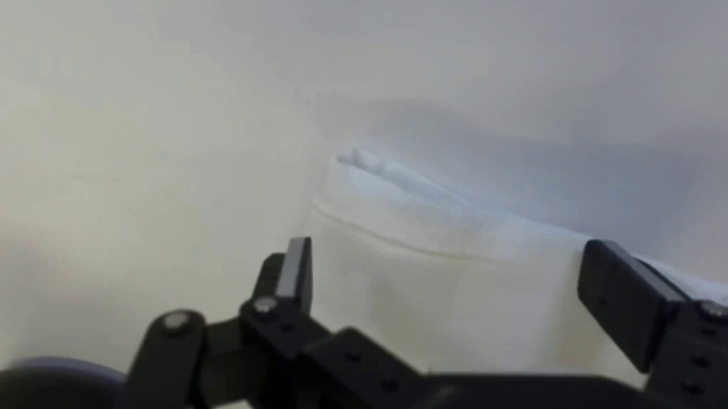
Measured from the camera, point (x=426, y=248) is 199 mm away.
Measured from the camera, point (x=547, y=142) is 176 mm away.
Measured from the camera, point (x=164, y=266) is 254 mm away.
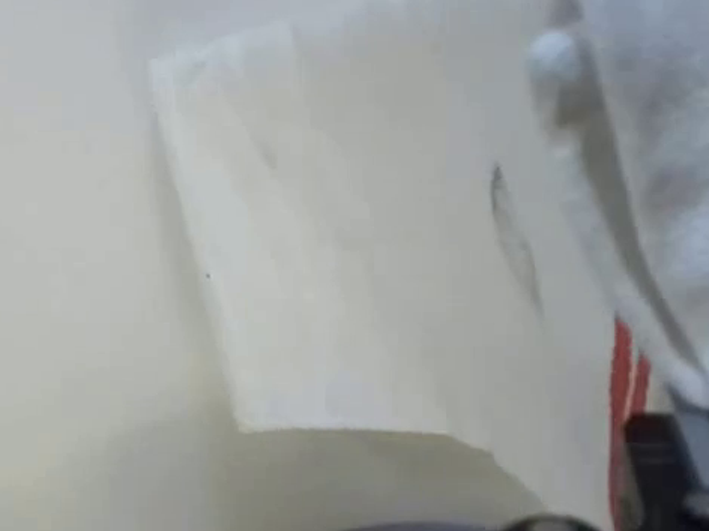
Measured from the camera, the towel at (x=684, y=108) is 154 mm away.
Measured from the camera, point (x=131, y=449) is 513 mm away.
Measured from the camera, point (x=114, y=398) is 500 mm away.
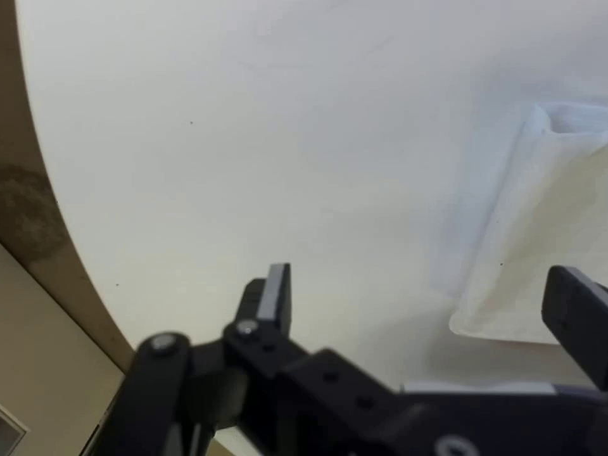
Measured from the camera, point (x=135, y=370) is 101 mm away.
Measured from the camera, point (x=344, y=340) is 363 mm away.
Measured from the camera, point (x=120, y=376) is 1699 mm away.
